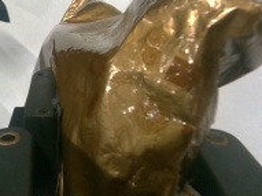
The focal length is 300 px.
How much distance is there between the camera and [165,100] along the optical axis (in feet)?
0.208

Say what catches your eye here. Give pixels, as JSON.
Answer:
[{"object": "crumpled foil", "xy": [140, 108]}]

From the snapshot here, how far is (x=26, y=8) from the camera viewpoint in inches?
10.44

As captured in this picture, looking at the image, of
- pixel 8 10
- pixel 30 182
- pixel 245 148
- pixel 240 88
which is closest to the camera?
pixel 30 182

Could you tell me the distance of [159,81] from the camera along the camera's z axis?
63 millimetres

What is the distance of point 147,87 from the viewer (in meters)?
0.064

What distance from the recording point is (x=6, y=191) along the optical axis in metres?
0.055

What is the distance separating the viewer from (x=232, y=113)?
18.7 cm

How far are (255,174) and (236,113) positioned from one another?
121 millimetres

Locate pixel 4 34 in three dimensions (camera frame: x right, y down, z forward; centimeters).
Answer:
(-11.9, -6.0, 26.3)

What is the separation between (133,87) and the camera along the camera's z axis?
64mm

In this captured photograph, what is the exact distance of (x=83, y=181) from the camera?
2.68 inches

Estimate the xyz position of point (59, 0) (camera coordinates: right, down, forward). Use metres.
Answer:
(-0.063, -0.087, 0.255)

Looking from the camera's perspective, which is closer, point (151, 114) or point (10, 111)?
point (151, 114)

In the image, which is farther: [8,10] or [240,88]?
[8,10]

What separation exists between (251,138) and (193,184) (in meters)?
0.116

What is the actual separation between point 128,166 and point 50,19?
0.710ft

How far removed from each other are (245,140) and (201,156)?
11.6 centimetres
